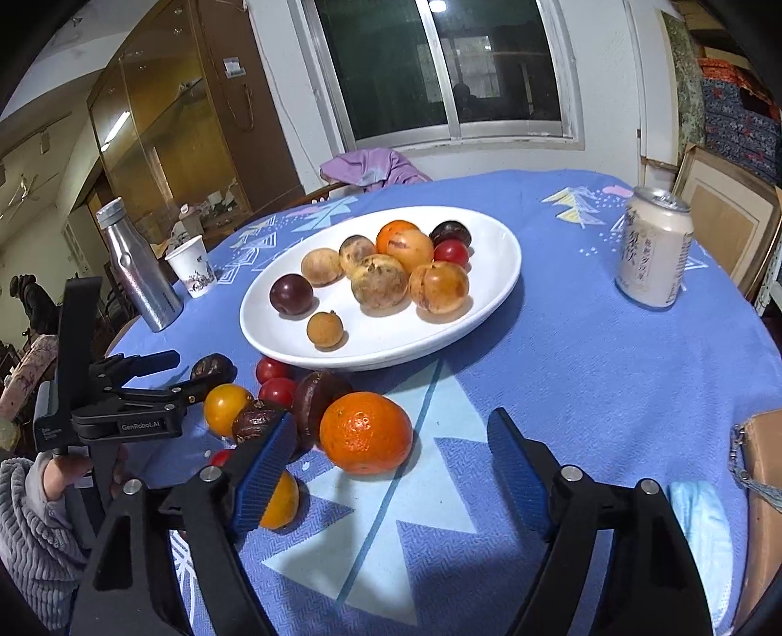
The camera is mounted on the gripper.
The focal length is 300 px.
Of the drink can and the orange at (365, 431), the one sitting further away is the drink can.
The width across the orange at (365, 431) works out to 4.5 cm.
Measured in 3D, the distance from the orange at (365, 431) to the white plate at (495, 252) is 19.9 cm.
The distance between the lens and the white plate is 25.3 cm.
